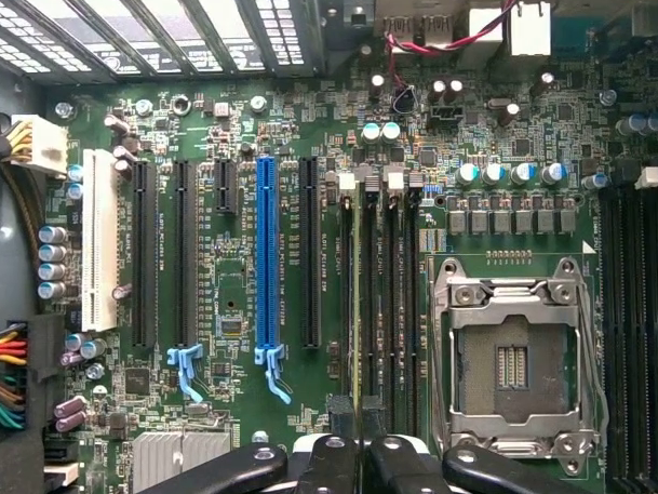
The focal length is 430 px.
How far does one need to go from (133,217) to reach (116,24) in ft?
0.275

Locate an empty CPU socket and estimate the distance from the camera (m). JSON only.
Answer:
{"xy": [513, 365], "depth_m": 0.201}

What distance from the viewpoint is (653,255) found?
7.84 inches

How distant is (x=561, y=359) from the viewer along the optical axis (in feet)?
0.656

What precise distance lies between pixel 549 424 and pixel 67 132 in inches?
10.96

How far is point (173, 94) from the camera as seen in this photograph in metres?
0.217

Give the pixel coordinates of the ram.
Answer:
[357,299]

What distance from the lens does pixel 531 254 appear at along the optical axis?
0.671 ft

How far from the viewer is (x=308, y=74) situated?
0.694 ft

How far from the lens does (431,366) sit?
203 millimetres

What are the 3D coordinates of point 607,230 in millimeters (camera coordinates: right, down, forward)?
(134, -8, 201)

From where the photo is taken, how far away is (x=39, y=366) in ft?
0.637

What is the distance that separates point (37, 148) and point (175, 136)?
6.2 centimetres

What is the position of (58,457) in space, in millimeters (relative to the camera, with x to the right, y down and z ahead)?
(-132, 103, 206)

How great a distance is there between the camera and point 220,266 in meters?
0.213

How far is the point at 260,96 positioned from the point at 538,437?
0.700 feet
